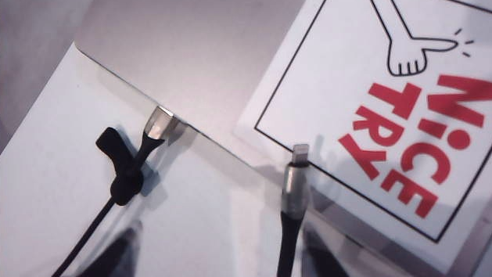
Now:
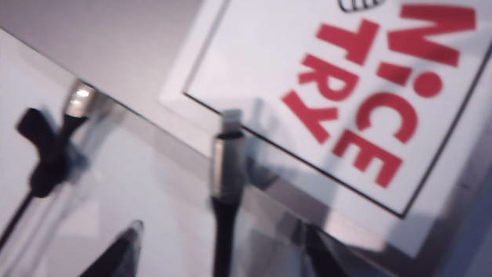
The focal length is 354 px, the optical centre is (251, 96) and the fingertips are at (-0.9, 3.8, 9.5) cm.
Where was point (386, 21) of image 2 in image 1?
[427, 86]
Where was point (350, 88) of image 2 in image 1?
[396, 136]
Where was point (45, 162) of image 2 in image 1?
[126, 175]
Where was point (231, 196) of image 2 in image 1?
[299, 213]
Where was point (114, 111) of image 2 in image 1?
[185, 136]
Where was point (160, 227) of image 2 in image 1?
[222, 237]
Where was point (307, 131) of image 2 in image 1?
[359, 168]
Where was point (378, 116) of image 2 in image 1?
[418, 161]
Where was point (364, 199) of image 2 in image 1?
[406, 225]
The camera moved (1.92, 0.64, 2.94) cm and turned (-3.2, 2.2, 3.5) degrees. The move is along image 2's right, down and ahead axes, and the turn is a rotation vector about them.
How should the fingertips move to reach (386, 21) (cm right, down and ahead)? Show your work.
Match in image 1: (427, 86)
Lens distortion: small
With the camera's turn undone = (427, 86) rotated by (3.2, -2.2, -3.5) degrees = (409, 56)
Parallax in y = 56 - 21 = 35 px
Pixels from centre = 56 - 96 = -40 px
Depth = (focal length * move down - pixels from centre * move ahead) / parallax = (354 * 0.64 - (-40) * 2.94) / 35 = (226.56 - (-117.6)) / 35 = 344.16 / 35 = 9.8 cm
Right of the camera = (x - centre x) * depth / focal length = (386 - 251) * 9.8 / 354 = 3.7 cm
Down from the camera = (y - centre y) * depth / focal length = (21 - 96) * 9.8 / 354 = -2.1 cm
From the fingertips = (right, down, depth) - fingertips = (3.7, -2.1, 9.8) - (-0.9, 3.8, 9.5) = (4.6, -5.9, 0.3) cm
Would the fingertips close on that exact spot? no
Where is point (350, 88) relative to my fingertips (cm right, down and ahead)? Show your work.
Match in image 1: (396, 136)
Lens distortion: small
With the camera's turn undone = (396, 136) rotated by (3.2, -2.2, -3.5) degrees = (381, 107)
Parallax in x = 381 - 350 = 31 px
Pixels from centre = 381 - 251 = 130 px
Depth = (focal length * move right - pixels from centre * move ahead) / parallax = (354 * 1.92 - 130 * 2.94) / 31 = (679.68 - 382.2) / 31 = 297.48 / 31 = 9.6 cm
Right of the camera = (x - centre x) * depth / focal length = (350 - 251) * 9.6 / 354 = 2.7 cm
Down from the camera = (y - centre y) * depth / focal length = (88 - 96) * 9.6 / 354 = -0.2 cm
From the fingertips = (right, down, depth) - fingertips = (2.7, -0.2, 9.6) - (-0.9, 3.8, 9.5) = (3.6, -4.0, 0.1) cm
Would the fingertips close on that exact spot? no
